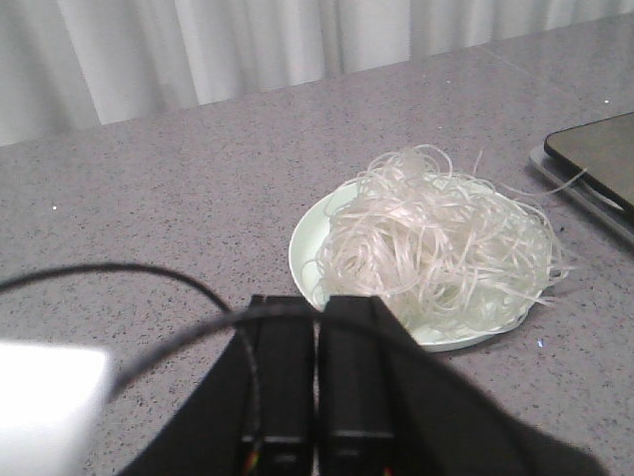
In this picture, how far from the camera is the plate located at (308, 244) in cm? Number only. 38.6
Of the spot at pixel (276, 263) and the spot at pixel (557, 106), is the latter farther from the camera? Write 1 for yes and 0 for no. 1
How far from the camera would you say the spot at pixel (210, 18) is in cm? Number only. 58.4
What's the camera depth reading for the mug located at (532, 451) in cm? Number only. No mug in this image.
